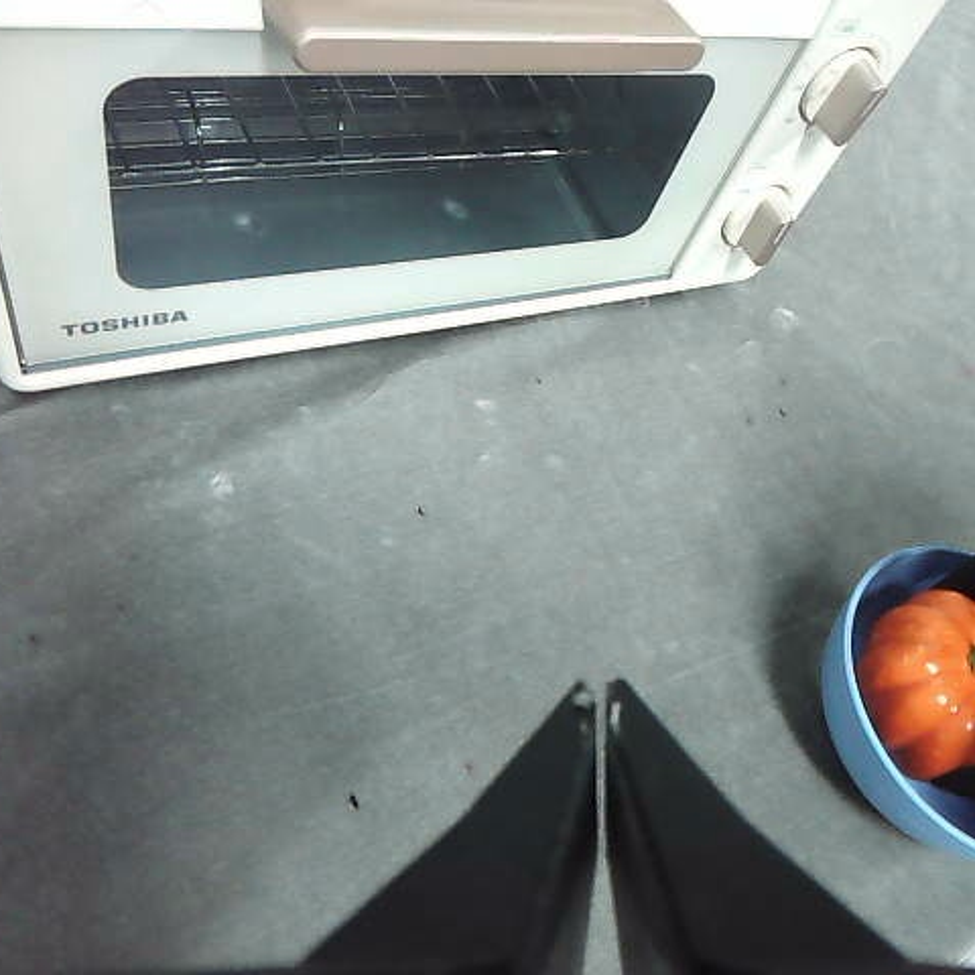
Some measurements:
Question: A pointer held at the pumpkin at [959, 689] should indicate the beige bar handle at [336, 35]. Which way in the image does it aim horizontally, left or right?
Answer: Left.

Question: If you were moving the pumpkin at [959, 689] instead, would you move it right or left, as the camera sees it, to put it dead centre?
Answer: Left.

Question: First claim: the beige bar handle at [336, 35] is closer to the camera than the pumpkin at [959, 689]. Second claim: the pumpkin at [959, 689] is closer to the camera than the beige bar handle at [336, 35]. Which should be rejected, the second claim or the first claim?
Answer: The second claim.

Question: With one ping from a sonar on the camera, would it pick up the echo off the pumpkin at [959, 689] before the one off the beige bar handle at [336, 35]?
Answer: No.

